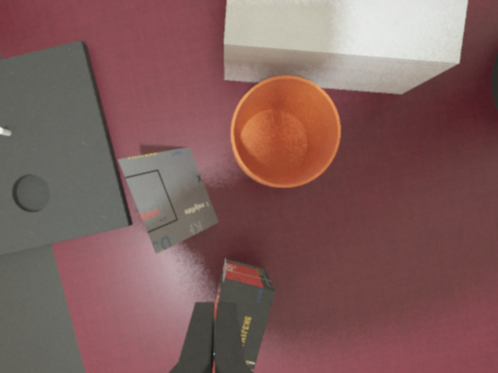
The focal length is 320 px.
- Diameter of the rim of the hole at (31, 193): 28 millimetres
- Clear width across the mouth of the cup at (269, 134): 62 millimetres
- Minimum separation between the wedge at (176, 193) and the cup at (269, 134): 32 millimetres
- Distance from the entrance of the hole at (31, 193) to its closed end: 5 millimetres
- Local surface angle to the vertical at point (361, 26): 90°
